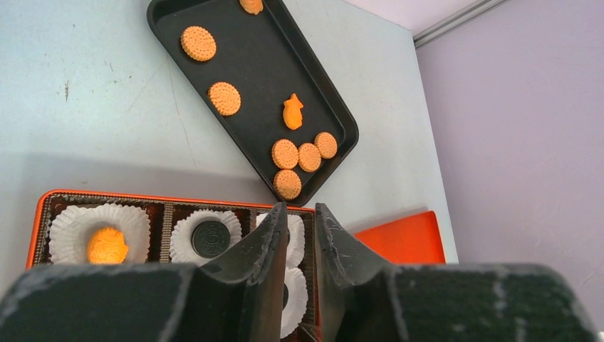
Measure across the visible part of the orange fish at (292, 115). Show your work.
Actual span: about 6.3 cm
Edge pixels: (292, 129), (294, 93)
Span in the image = sqrt((294 - 292)^2 + (129 - 93)^2) = 36 px
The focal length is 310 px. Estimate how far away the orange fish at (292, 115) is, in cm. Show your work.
Distance = focal length * actual span / span in the image = 310 * 6.3 / 36 = 54.2 cm
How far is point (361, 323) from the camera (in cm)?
4.5
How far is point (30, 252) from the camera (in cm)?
24.5
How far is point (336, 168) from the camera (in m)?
0.563
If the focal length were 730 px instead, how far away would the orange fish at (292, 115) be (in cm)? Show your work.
Distance = focal length * actual span / span in the image = 730 * 6.3 / 36 = 127.8 cm
